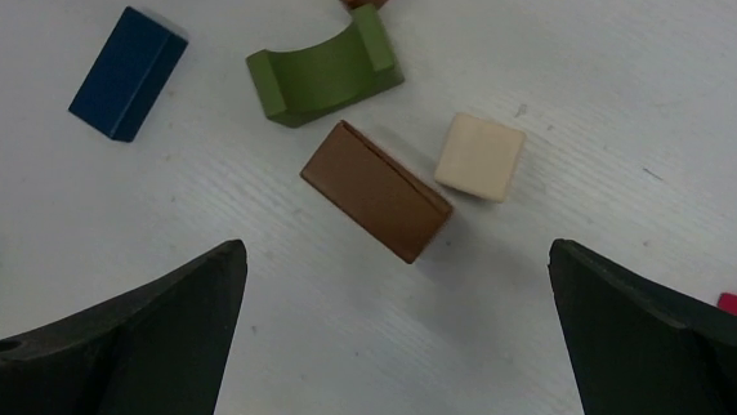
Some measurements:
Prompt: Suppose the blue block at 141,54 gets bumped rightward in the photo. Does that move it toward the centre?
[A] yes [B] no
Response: [A] yes

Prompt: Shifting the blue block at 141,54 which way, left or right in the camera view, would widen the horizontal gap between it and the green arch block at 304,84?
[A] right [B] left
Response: [B] left

